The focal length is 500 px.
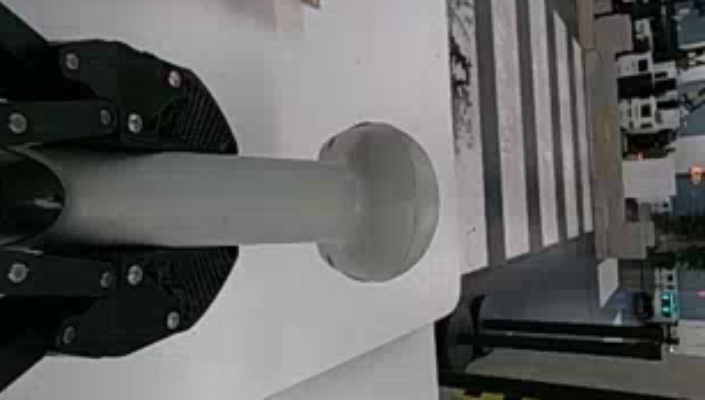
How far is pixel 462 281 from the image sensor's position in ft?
8.333

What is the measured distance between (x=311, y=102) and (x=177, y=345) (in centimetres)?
20.9

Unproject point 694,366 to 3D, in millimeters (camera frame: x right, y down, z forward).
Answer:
(1645, 803, 2266)

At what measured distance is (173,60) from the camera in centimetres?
30.8

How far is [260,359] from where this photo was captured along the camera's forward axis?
1.168ft

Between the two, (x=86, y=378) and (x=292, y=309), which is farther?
(x=292, y=309)

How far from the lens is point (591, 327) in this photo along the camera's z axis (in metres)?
2.375

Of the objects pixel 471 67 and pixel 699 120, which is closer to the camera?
pixel 471 67

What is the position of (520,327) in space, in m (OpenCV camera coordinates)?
(0.890, 0.676, 2.583)

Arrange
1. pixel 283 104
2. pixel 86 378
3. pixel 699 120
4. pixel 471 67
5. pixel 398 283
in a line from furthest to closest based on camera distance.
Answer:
pixel 699 120 > pixel 471 67 > pixel 398 283 > pixel 283 104 > pixel 86 378

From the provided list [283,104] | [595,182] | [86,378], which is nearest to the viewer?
[86,378]

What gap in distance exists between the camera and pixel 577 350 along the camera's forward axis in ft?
6.646

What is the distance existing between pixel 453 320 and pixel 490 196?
0.900 metres

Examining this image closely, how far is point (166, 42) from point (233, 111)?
0.060 metres

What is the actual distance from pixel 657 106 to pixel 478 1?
280.86 inches

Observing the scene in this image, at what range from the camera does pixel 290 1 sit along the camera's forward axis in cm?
39.6

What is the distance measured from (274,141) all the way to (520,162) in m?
3.352

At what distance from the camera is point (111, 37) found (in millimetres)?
277

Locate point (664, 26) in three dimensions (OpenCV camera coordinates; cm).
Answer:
(554.9, -308.9, 837.1)

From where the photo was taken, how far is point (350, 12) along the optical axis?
462mm

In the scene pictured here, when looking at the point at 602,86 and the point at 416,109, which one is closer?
the point at 416,109

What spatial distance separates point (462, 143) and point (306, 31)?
2.316 meters

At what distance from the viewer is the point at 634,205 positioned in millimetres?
8365
